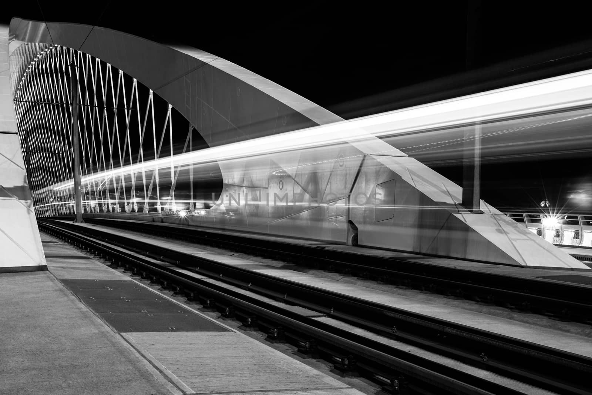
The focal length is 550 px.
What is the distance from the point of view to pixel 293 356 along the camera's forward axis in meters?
5.73

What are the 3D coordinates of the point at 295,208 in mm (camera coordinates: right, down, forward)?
(-7, 386, 19641)

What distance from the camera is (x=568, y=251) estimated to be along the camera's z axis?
54.9 ft

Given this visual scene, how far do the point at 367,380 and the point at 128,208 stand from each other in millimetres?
39122

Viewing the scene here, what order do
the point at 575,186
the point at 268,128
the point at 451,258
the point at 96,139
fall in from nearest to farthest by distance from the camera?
1. the point at 451,258
2. the point at 268,128
3. the point at 575,186
4. the point at 96,139

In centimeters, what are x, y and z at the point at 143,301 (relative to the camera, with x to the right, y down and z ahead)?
(-223, 152, 796)

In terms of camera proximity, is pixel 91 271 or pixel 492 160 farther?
pixel 492 160

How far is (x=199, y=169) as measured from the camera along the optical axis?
93.7ft

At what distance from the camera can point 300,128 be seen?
18859mm

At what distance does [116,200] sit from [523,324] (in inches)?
1653

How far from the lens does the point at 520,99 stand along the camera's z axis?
1060 cm

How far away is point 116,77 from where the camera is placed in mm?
45750

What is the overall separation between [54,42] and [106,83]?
28.5 feet

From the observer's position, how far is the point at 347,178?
16906 mm

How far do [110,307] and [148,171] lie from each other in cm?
3105

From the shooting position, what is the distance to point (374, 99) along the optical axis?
1723 centimetres

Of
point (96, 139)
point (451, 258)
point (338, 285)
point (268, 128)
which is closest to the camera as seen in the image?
point (338, 285)

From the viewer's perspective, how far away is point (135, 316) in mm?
6777

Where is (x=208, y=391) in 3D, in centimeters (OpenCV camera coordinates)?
(-64, 141, 398)

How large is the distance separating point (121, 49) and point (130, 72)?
1.72 m

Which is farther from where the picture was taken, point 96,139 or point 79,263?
point 96,139

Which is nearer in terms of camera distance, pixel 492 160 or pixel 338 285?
pixel 338 285

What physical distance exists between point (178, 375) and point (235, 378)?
0.45 m
